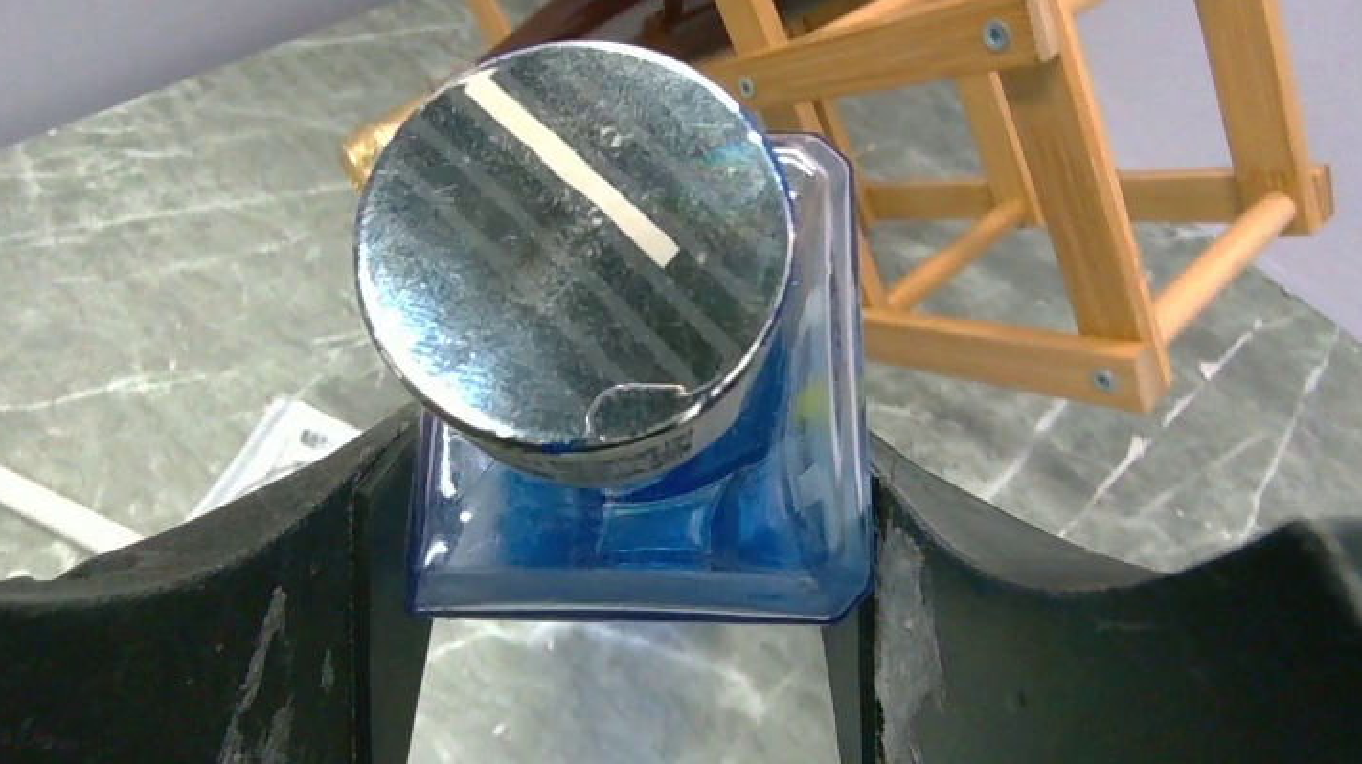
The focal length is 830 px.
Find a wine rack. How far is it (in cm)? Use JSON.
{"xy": [962, 22], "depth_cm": 21.5}
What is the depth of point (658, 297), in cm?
7.2
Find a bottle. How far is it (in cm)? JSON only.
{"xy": [606, 267], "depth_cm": 7.3}
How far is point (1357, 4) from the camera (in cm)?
39.7
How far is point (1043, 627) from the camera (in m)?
0.053
